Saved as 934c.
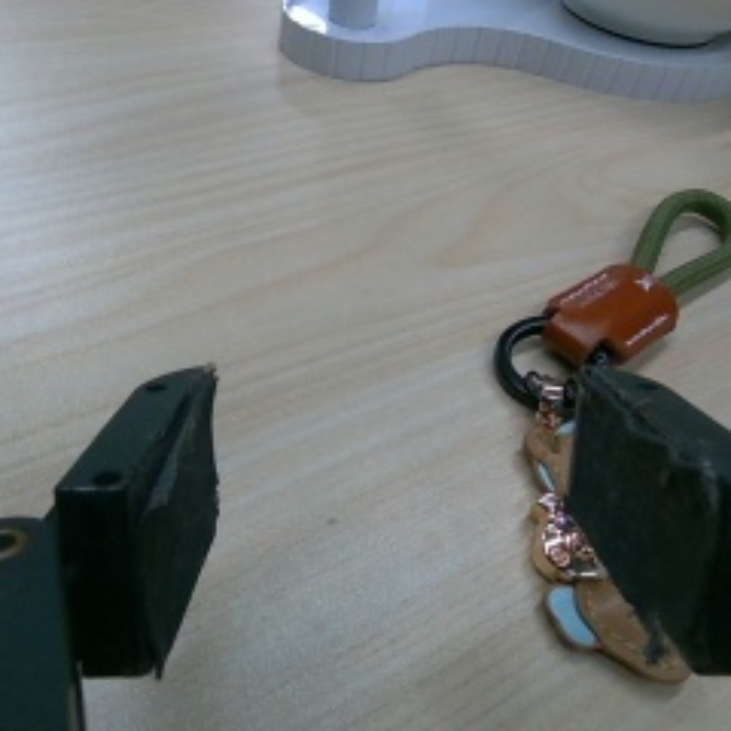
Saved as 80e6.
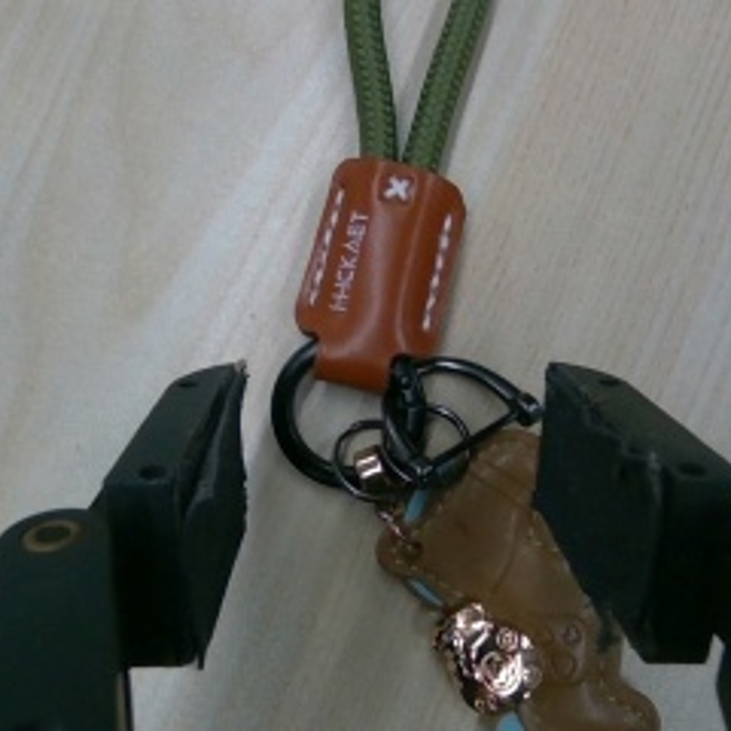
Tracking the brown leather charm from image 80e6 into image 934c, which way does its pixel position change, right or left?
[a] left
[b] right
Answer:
b
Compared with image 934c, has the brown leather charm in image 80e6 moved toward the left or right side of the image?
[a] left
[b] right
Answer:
a
